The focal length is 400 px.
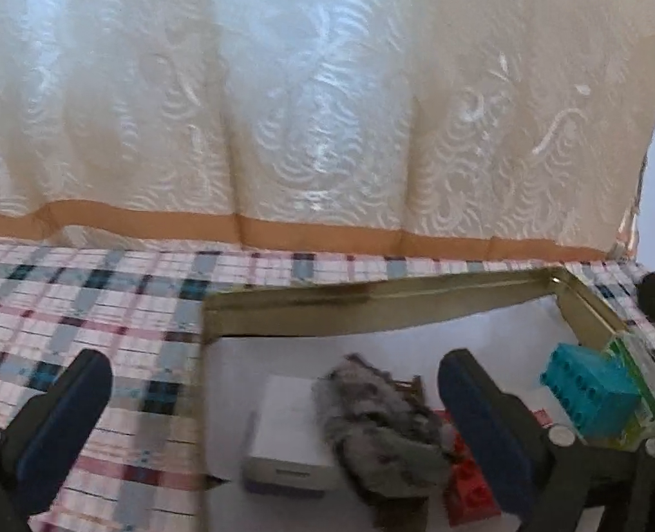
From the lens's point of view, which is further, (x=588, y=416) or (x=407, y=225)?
(x=407, y=225)

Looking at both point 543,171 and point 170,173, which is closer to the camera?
point 170,173

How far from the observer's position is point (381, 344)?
260 mm

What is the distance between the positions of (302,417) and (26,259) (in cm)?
30.9

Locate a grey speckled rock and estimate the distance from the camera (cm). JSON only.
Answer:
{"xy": [381, 437], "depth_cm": 13.1}

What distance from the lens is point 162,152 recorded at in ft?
0.952

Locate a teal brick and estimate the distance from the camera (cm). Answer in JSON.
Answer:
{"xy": [591, 386], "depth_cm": 18.0}

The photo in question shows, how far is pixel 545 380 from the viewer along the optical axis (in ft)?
0.729

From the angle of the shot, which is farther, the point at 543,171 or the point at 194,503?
the point at 543,171

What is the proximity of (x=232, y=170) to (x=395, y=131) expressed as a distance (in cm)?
13.8

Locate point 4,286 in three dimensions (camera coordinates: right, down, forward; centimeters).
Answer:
(-27.4, 2.3, 25.4)

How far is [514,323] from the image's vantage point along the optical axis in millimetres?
285

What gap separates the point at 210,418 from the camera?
19.2 centimetres

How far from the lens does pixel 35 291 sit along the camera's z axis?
0.258 meters

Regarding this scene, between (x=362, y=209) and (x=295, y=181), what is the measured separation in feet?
0.208

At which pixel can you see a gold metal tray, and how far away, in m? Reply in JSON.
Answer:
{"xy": [574, 301], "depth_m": 0.280}

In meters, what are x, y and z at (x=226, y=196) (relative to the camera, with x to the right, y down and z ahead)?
(-0.085, -0.059, 0.323)

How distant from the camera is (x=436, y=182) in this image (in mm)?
336

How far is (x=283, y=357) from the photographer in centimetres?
23.7

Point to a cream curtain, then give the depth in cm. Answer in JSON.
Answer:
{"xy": [220, 24], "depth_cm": 24.5}

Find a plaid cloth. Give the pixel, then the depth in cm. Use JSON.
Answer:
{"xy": [28, 315], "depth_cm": 23.5}

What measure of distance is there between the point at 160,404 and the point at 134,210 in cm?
19.4

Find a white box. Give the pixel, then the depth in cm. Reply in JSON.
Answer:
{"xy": [292, 437], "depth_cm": 15.0}
